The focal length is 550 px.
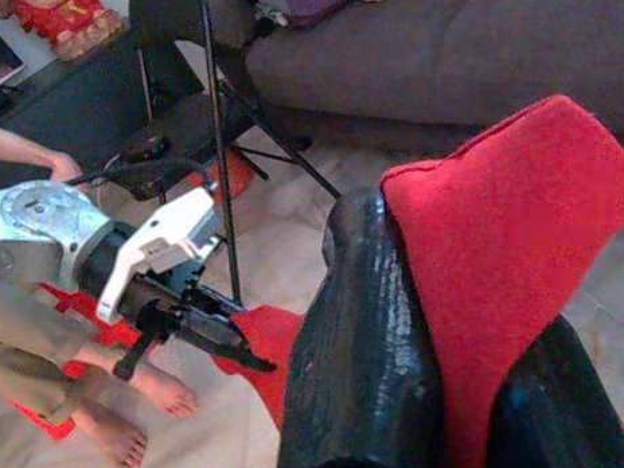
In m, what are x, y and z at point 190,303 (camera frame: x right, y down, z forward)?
(-0.078, 0.044, 0.352)

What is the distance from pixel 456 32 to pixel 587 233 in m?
0.847

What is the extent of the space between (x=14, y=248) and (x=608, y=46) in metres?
0.688

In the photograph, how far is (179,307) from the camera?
0.341 m

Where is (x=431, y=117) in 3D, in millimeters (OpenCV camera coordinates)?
(199, -197, 890)

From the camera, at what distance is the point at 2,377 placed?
940mm

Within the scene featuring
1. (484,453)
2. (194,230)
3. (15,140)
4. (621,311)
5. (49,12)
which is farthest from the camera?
(49,12)

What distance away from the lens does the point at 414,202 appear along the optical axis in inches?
2.66

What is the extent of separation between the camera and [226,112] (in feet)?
3.461

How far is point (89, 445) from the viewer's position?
3.722 feet

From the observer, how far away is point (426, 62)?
853 millimetres

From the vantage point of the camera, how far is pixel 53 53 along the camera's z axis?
1488 millimetres

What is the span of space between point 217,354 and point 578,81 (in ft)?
1.992

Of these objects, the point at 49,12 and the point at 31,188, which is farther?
the point at 49,12

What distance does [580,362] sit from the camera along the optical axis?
2.16 inches

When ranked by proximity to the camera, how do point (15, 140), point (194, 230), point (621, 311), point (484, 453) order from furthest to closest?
point (15, 140) > point (621, 311) > point (194, 230) > point (484, 453)

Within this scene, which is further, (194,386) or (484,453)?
(194,386)

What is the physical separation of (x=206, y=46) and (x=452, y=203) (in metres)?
1.001

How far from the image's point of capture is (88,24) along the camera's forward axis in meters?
1.445

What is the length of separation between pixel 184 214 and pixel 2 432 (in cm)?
124.5

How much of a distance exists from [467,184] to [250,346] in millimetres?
296

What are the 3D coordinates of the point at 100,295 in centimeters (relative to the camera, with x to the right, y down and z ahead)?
(-13.7, 3.9, 35.9)

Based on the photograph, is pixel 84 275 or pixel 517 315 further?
pixel 84 275
